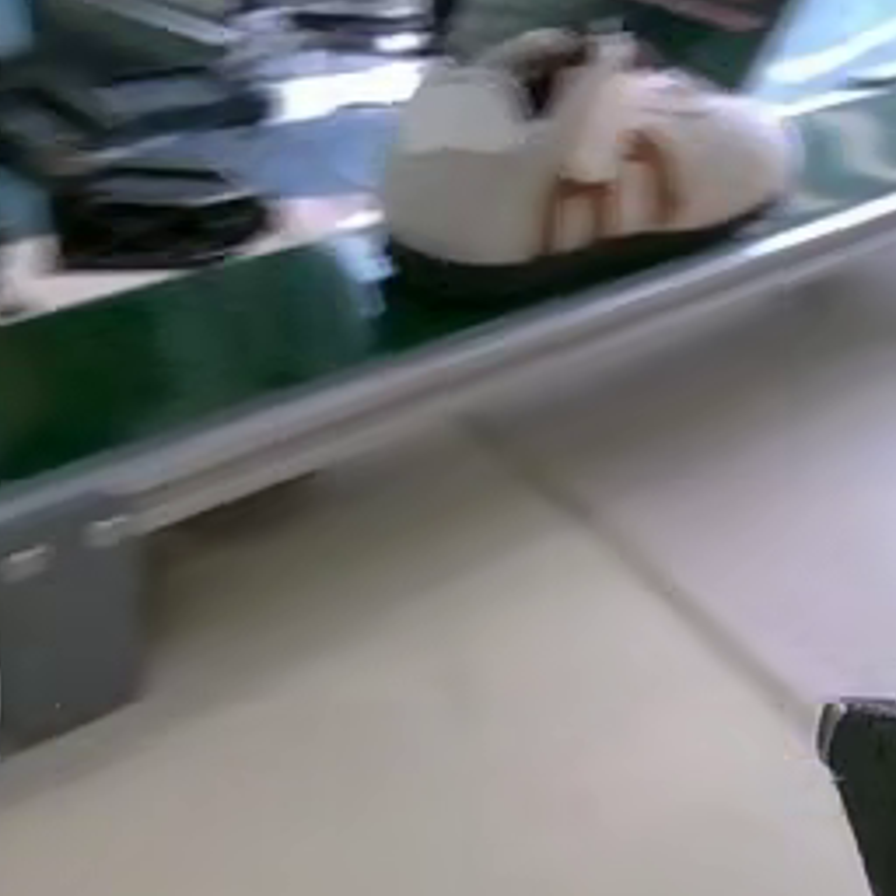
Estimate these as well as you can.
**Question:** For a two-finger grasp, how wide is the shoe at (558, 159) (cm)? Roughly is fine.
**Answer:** Around 7 cm

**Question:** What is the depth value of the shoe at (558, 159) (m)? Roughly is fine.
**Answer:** Around 0.36 m

